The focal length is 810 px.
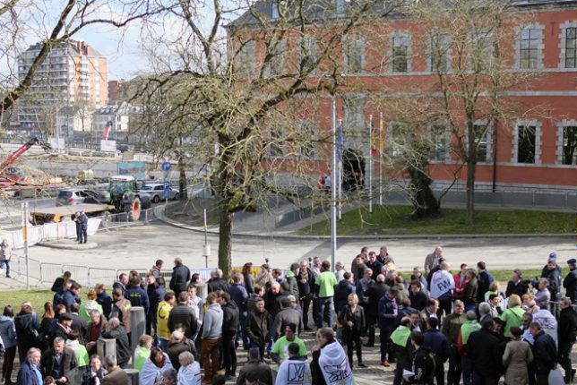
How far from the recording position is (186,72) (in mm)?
19926

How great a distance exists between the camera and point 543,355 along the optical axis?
12.4 meters

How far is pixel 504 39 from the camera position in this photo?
138 ft

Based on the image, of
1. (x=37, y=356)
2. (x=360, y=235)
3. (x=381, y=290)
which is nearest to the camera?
(x=37, y=356)

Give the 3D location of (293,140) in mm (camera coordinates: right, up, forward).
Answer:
(120, 1253, 19600)

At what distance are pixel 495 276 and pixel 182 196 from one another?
3031cm

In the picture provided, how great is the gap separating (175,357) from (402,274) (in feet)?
50.9

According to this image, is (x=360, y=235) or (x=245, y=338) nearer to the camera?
(x=245, y=338)

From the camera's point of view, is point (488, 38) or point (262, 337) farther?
point (488, 38)

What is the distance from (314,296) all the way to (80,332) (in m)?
5.84

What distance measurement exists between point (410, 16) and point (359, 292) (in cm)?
2041

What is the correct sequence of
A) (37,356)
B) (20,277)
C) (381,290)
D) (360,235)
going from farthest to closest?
(360,235) → (20,277) → (381,290) → (37,356)

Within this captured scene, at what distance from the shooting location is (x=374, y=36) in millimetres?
23997

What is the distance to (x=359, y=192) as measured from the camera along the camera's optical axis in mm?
20638

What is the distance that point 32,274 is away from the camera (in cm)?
3010

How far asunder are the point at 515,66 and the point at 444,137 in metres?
7.19

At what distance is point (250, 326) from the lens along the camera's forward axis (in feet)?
50.6

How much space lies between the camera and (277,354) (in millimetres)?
12844

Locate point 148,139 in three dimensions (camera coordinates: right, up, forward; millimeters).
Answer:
(-3739, 1417, 21897)

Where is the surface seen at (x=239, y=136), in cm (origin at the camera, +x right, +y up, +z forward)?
(-117, 134, 1969)

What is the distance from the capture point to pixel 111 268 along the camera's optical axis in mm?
31018

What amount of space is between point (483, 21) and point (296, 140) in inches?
892
